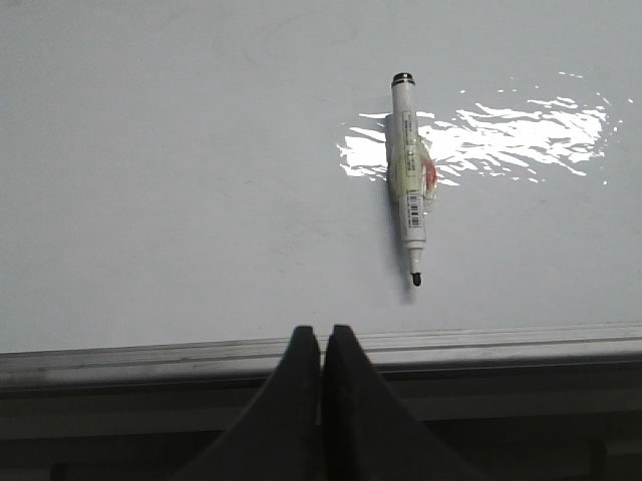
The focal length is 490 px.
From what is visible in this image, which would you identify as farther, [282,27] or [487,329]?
[282,27]

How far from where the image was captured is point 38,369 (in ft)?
0.943

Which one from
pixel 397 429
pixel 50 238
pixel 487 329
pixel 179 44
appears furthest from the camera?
pixel 179 44

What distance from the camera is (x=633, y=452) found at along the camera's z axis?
375 millimetres

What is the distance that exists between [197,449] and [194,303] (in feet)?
0.333

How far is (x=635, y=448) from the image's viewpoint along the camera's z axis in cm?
37.2

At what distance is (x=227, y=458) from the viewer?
0.065 m

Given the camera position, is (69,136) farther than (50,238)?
Yes

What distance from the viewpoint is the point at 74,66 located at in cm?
36.5

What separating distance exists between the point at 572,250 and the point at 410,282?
104 millimetres

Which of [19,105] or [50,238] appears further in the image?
[19,105]

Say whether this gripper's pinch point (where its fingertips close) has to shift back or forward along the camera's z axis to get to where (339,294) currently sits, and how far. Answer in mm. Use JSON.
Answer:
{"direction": "forward", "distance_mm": 187}

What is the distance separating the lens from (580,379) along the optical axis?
11.71 inches

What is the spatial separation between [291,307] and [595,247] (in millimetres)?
194

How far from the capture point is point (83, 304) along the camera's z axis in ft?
0.994

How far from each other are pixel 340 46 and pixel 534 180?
168 mm

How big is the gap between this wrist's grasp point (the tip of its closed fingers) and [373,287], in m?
0.191

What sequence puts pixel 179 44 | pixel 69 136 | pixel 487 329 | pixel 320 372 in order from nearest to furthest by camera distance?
pixel 320 372 → pixel 487 329 → pixel 69 136 → pixel 179 44

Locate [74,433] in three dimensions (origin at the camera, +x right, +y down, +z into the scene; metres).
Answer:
(-0.153, 0.132, 0.310)

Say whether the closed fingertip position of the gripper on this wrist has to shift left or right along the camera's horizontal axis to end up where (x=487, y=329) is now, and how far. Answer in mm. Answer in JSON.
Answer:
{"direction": "right", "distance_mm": 99}

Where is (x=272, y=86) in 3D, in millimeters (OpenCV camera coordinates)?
(-36, -96, 357)

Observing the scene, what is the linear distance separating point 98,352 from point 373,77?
256 mm

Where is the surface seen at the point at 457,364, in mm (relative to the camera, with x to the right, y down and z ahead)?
(78, 83, 287)

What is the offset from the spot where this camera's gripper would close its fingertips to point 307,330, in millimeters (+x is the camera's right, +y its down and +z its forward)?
(-3, -9, -8)

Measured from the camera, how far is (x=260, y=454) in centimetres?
6.6

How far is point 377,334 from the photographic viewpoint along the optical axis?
29.5 cm

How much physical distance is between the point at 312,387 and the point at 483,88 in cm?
31.6
